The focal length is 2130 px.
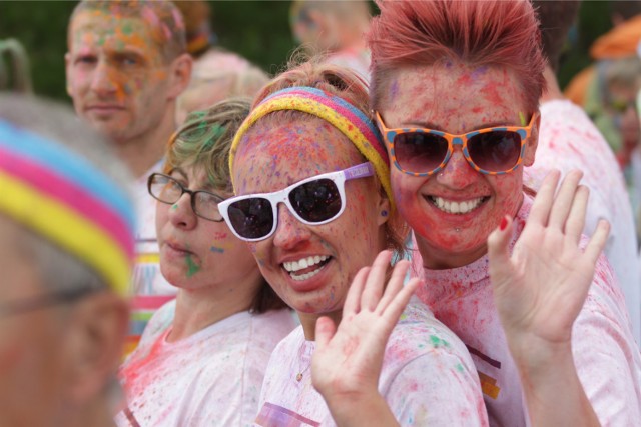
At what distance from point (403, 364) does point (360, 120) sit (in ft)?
2.89

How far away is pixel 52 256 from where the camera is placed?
2807 millimetres

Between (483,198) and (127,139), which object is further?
(127,139)

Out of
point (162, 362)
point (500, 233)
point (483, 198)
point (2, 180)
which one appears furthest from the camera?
point (162, 362)

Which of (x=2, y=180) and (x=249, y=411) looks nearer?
(x=2, y=180)

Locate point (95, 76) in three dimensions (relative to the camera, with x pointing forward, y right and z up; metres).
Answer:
(9.77, -1.03, 0.63)

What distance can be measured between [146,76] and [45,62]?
10064 mm

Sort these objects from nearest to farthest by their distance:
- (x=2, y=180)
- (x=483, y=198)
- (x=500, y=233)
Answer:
1. (x=2, y=180)
2. (x=500, y=233)
3. (x=483, y=198)

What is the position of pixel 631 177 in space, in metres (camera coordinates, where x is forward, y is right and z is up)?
(14.43, 2.11, 0.24)

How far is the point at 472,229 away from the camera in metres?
5.06

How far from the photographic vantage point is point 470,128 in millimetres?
4953

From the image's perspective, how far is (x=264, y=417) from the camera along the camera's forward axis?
17.1 feet

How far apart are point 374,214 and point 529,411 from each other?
1.07 metres

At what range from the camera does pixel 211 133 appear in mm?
6523

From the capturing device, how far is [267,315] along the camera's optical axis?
6.67 metres

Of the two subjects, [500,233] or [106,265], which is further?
[500,233]

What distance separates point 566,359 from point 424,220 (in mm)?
966

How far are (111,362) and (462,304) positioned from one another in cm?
219

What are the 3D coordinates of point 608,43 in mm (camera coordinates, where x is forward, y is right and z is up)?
(15875, 2144, 1268)

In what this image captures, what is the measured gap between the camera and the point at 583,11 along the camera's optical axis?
19234 mm

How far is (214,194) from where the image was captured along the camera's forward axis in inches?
253

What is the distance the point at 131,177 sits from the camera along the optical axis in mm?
3234

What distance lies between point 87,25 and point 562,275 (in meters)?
5.97
